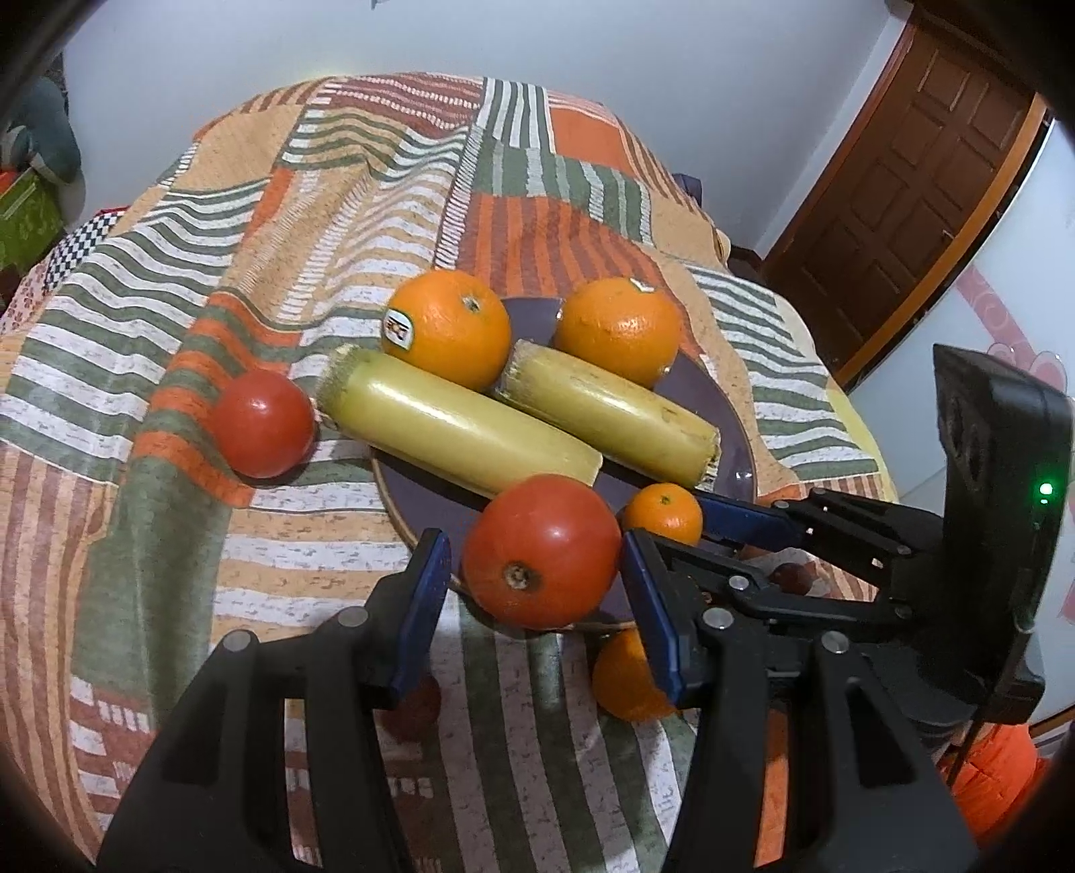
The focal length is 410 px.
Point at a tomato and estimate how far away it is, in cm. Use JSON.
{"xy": [543, 546], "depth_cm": 10.6}
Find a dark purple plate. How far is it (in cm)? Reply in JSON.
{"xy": [420, 501], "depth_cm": 15.4}
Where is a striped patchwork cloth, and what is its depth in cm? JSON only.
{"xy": [270, 246], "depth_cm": 21.1}
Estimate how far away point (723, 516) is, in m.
0.164
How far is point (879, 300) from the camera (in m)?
1.299
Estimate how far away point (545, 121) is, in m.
0.432
